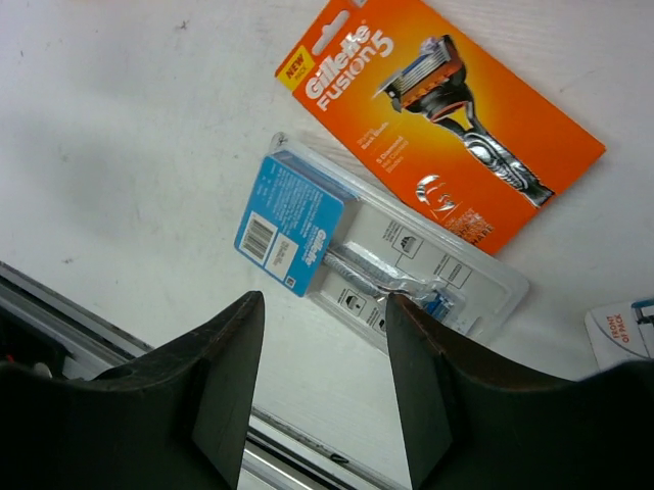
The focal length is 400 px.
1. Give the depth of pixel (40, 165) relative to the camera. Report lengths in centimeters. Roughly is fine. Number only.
44
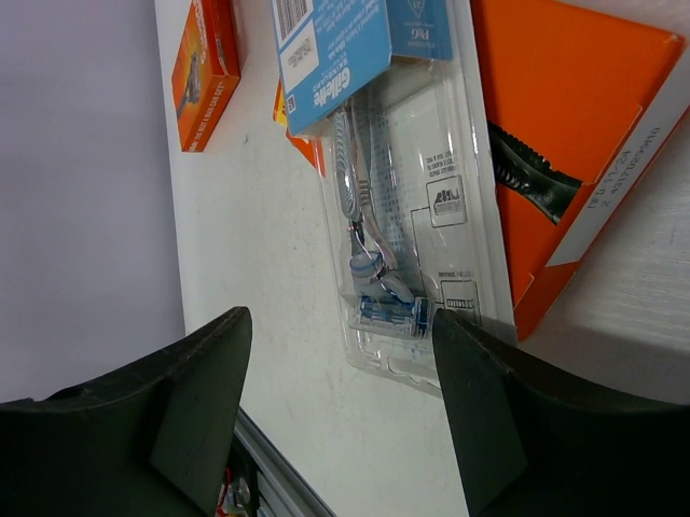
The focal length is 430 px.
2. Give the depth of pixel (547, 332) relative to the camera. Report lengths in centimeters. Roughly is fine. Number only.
14
